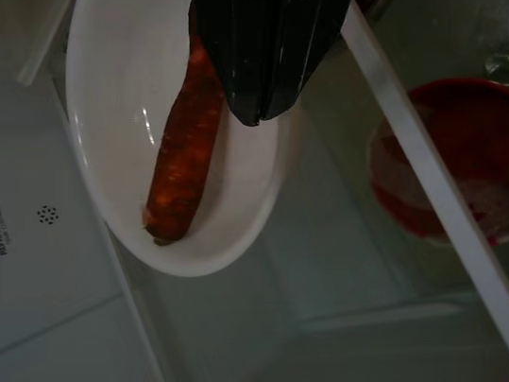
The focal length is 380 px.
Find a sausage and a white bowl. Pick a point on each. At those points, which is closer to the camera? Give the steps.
Sausage: at (194, 119), depth: about 16.5 cm
White bowl: at (128, 39), depth: about 22.0 cm
Depths: 16.5 < 22.0
Closer: sausage
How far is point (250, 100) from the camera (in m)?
0.087
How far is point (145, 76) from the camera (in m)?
0.231
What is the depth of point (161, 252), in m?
0.200
